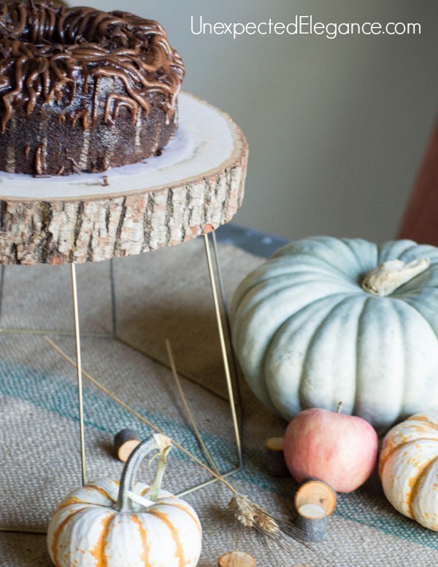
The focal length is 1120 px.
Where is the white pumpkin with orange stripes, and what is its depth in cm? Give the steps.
Pixel: (125, 522)
Endpoints: (49, 531), (196, 515)
Apparent span = √((196 - 49)² + (531 - 515)²) = 148 px
Actual span ≈ 9.8 cm
Distance from the camera = focal length × actual span / apparent span = 1120 × 9.8 / 148 = 74.2 cm
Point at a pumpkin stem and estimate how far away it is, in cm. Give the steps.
Pixel: (133, 467)
Endpoints: (120, 511), (162, 434)
Apparent span = √((162 - 120)² + (511 - 434)²) = 88 px
Actual span ≈ 5.8 cm
Distance from the camera = focal length × actual span / apparent span = 1120 × 5.8 / 88 = 73.8 cm
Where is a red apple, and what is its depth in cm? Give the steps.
Pixel: (331, 448)
Endpoints: (285, 436), (375, 460)
Apparent span = √((375 - 285)² + (460 - 436)²) = 93 px
Actual span ≈ 7.2 cm
Distance from the camera = focal length × actual span / apparent span = 1120 × 7.2 / 93 = 86.7 cm
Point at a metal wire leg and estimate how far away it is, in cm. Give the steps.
Pixel: (223, 350)
Endpoints: (206, 234), (241, 463)
Apparent span = √((241 - 206)² + (463 - 234)²) = 232 px
Actual span ≈ 18.9 cm
Distance from the camera = focal length × actual span / apparent span = 1120 × 18.9 / 232 = 91.2 cm
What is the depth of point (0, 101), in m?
0.790
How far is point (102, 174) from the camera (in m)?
0.824
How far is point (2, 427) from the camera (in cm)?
93.5
